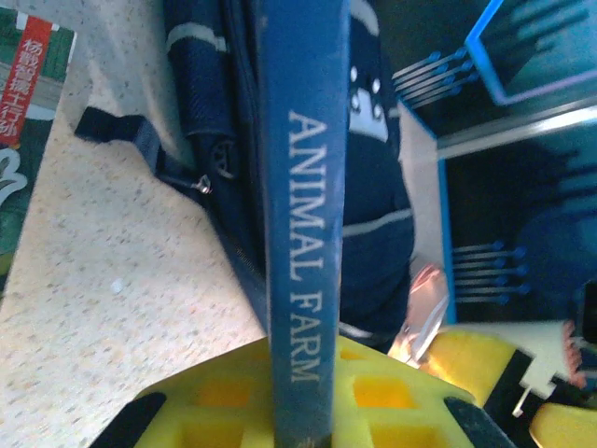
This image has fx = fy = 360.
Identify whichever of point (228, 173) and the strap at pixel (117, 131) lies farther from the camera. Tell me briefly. Point (228, 173), I'd say.
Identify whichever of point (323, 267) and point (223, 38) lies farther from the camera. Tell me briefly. Point (223, 38), I'd say.
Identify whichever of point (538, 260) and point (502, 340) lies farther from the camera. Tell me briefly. Point (538, 260), I'd say.
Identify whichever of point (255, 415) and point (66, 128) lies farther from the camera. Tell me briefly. Point (66, 128), I'd say.
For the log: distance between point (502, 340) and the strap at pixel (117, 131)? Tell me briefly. They're about 11.9 in apart.
